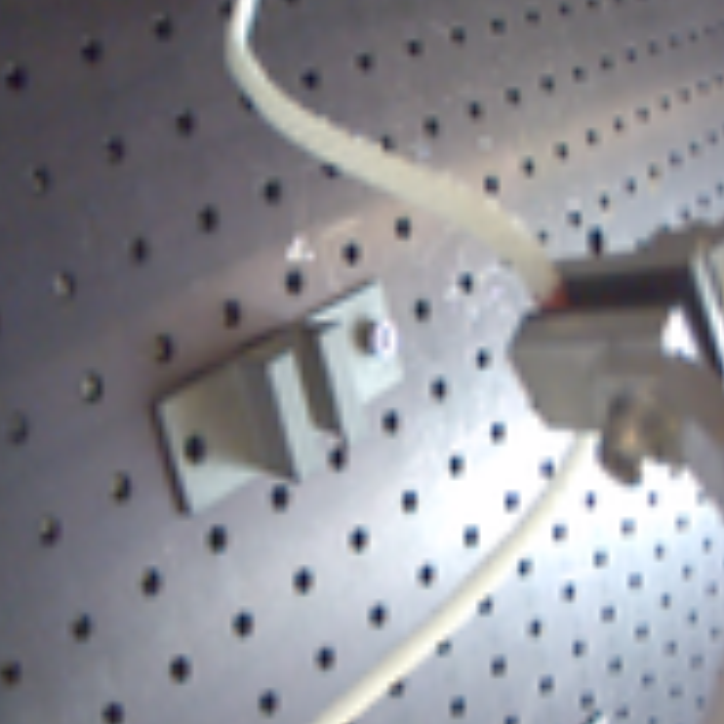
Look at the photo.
what depth is the surface at (563, 30) at
Round it. Tell me briefly. -> Roughly 33 centimetres.
Please estimate how far the surface at (447, 23) lies from the grey fixture at pixel (276, 399). Round it. Tell me briefly. -> approx 15 centimetres
Next: the surface at (385, 543) or the grey fixture at pixel (276, 399), which is closer to the camera? Answer in a sentence. -> The grey fixture at pixel (276, 399) is nearer.
